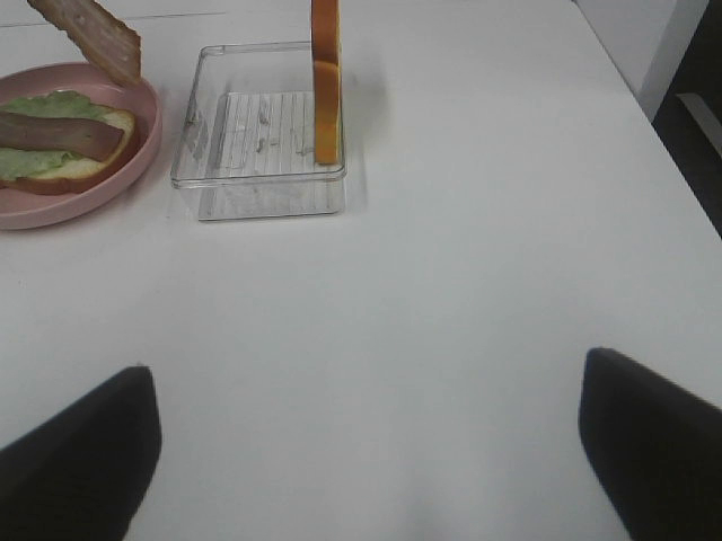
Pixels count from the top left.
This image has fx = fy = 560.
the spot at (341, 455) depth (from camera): 33.0 cm
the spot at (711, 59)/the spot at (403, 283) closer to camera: the spot at (403, 283)
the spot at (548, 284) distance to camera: 40.5 cm
